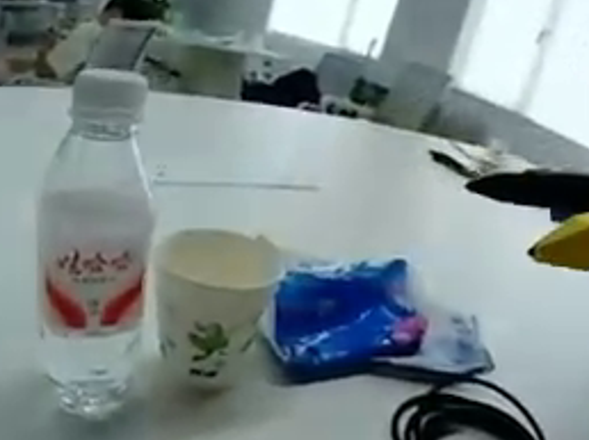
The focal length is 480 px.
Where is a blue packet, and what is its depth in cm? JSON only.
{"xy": [341, 313], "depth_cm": 36.1}
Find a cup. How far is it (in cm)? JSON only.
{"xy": [199, 322], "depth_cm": 25.5}
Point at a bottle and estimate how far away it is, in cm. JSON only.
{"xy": [99, 220], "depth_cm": 18.9}
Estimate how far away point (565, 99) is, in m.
2.25
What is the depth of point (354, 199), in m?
0.71
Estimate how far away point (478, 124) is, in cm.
265.4
